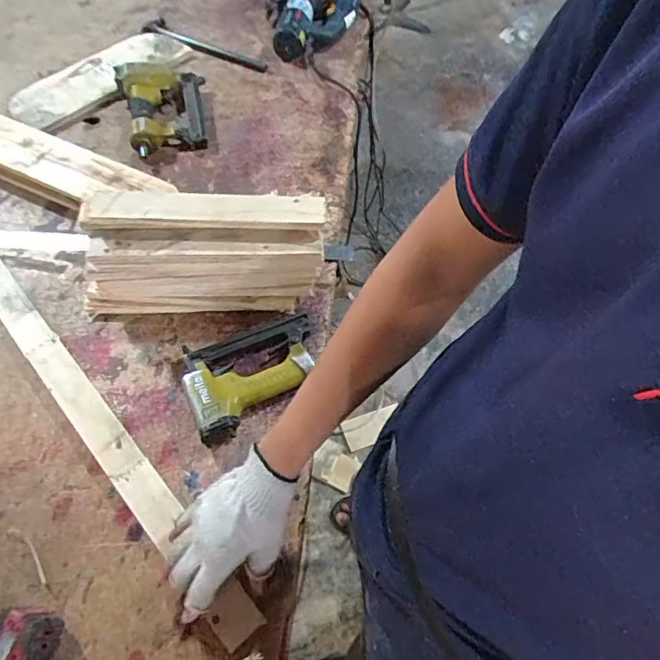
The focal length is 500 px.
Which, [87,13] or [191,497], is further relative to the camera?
[87,13]

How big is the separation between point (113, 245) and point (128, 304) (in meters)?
0.106

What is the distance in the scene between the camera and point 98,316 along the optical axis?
70.5cm

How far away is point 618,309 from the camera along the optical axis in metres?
0.213

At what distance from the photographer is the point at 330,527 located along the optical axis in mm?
1256

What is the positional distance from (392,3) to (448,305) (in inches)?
83.87

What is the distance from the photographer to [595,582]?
23.1 cm

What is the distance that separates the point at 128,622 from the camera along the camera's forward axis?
514 mm

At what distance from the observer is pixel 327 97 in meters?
0.938

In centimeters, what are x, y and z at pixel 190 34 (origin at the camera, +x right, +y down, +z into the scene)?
(-30.0, -63.7, 108.5)

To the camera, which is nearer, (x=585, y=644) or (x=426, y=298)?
(x=585, y=644)

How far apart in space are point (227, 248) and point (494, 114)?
0.384 m

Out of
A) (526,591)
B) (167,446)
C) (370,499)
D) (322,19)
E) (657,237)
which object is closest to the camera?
(657,237)

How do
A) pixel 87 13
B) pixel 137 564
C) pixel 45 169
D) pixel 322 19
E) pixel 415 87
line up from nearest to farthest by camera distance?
1. pixel 137 564
2. pixel 45 169
3. pixel 322 19
4. pixel 87 13
5. pixel 415 87

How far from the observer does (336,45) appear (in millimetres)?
1004

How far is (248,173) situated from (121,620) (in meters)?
0.671

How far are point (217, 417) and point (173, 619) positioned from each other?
0.688 feet

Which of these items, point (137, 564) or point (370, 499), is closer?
point (370, 499)

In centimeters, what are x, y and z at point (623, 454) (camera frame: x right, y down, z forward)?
(12.3, 5.2, 21.0)

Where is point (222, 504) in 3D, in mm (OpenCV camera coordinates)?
(-103, 168, 484)

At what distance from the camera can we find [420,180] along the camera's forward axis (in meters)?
1.684

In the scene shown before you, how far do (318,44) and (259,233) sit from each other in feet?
1.875

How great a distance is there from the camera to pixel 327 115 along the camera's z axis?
0.928 m
